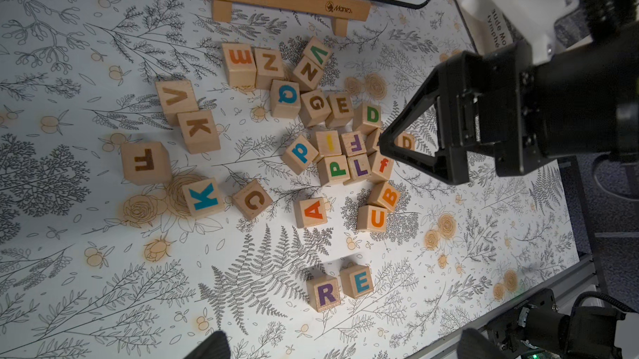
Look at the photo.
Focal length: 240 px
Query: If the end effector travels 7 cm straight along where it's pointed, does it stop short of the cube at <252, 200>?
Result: Yep.
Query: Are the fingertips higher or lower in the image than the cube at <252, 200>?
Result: Lower.
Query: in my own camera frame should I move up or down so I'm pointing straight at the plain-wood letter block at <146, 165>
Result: up
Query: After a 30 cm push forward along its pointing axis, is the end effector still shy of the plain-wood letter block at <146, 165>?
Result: Nope.
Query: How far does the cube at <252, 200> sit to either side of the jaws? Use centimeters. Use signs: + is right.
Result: -9.2
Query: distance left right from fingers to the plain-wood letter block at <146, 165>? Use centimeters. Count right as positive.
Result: -17.3
